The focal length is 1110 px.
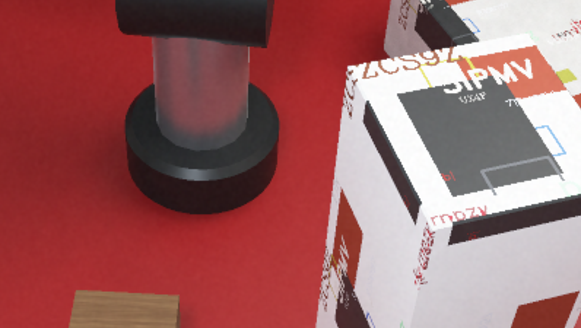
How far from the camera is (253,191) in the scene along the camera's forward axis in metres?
0.587

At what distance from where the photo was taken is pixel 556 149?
0.340m

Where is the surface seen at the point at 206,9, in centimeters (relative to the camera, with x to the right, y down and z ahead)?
(-3.8, -6.9, 49.3)

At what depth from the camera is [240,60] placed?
1.771 feet

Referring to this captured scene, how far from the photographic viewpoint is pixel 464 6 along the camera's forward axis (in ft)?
2.035

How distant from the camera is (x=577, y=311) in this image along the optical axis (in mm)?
380

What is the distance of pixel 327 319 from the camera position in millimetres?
451

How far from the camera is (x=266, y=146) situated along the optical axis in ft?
1.898

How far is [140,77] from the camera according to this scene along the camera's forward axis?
25.87 inches

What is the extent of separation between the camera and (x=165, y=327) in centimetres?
48.4
